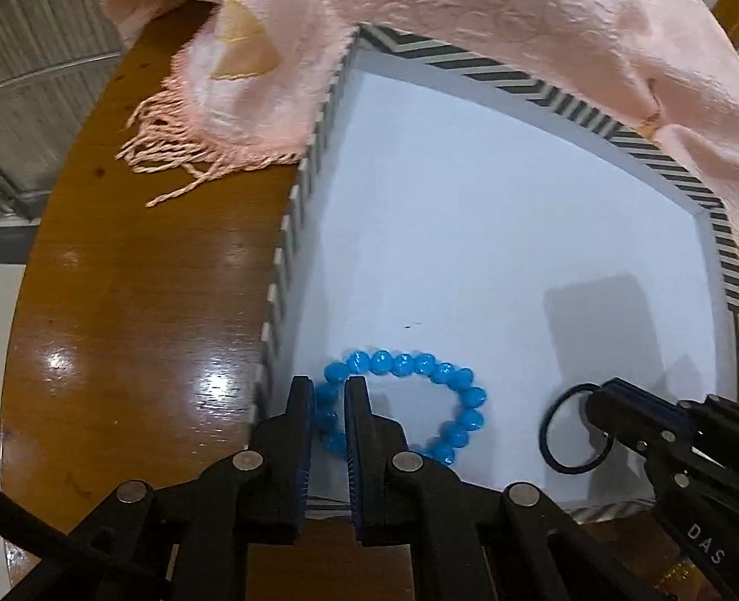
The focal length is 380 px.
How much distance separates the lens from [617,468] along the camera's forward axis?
0.162 metres

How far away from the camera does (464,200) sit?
0.184m

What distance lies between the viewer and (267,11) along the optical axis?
138 mm

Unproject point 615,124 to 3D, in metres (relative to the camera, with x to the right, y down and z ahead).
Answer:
(0.166, -0.113, 0.190)

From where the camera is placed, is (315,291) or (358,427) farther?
(315,291)

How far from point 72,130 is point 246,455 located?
932 mm

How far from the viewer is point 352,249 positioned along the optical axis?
164 millimetres

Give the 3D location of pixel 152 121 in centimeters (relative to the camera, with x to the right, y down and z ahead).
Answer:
(-12.0, -10.1, 16.8)

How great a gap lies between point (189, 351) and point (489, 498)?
127mm

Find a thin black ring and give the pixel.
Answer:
[544, 432]

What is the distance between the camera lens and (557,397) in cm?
16.5

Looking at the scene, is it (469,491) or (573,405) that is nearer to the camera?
(469,491)

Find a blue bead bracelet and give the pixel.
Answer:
(447, 371)

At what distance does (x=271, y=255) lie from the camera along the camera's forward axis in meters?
0.164

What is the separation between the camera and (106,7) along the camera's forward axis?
16.8 centimetres

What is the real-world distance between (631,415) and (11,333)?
0.298 metres

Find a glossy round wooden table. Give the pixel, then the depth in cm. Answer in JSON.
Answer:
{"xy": [137, 310], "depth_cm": 14.4}

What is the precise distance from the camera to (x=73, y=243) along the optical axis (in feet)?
0.476

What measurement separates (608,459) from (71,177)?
0.337 metres
